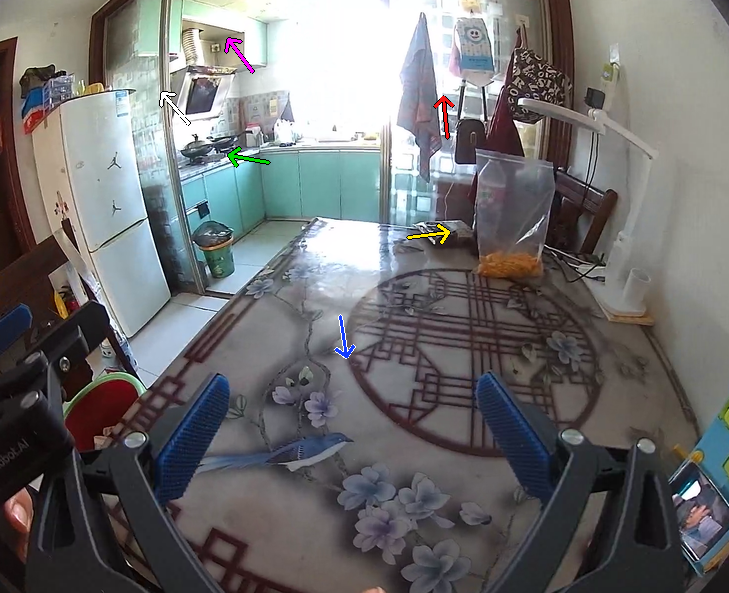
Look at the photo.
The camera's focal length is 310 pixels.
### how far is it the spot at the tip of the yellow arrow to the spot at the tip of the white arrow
1.700 m

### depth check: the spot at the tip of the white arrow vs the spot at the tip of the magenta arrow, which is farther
the spot at the tip of the magenta arrow

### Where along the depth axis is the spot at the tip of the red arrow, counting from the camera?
0.995 m

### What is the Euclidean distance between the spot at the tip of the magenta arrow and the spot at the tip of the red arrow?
2.662 m

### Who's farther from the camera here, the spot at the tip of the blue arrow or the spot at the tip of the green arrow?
the spot at the tip of the green arrow

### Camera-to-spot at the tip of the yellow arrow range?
0.724 m

